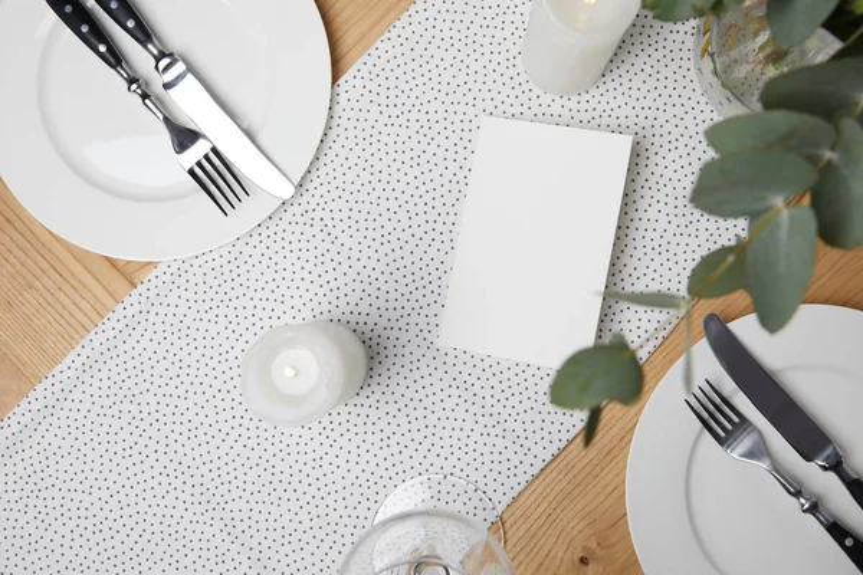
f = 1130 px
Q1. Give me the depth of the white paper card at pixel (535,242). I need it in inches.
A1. 29.6 in

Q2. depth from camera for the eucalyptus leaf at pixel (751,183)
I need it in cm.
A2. 48.1 cm

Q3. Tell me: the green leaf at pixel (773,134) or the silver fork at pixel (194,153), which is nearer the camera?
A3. the green leaf

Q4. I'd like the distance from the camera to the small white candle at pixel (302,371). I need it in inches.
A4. 28.6 in

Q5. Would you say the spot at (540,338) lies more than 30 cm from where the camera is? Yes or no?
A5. yes

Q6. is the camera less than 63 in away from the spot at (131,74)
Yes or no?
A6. yes

